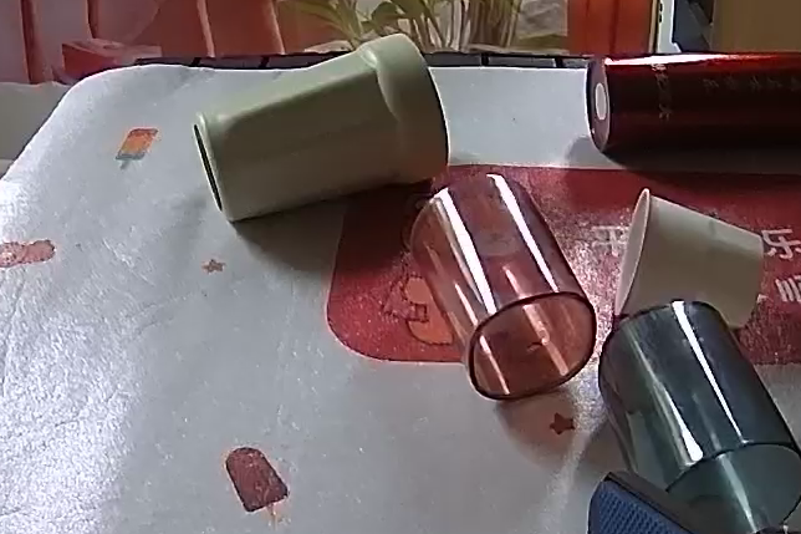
Move the red flask at pixel (723, 108), not the camera: which way, horizontally, gets it centred in the image?
Answer: Left.
Is the 10 cm opening of the gripper wide enough for the pale green cup at pixel (321, 132)? Reply YES or NO.
Answer: YES.
which way does the small white cup at pixel (688, 258) move in the image to get to the red flask at pixel (723, 108), up or down?
Answer: Up.
Which direction on screen, down or up, brings the small white cup at pixel (688, 258) to the pale green cup at pixel (321, 132)?
Answer: Up.
The pale green cup at pixel (321, 132) is the target. Which way does the red flask at pixel (723, 108) have to move in the image to reach it, right or left?
Answer: Left.
From the camera's view, does the pale green cup at pixel (321, 132) sit to the right or to the left of the small white cup at pixel (688, 258)?
Answer: Left.
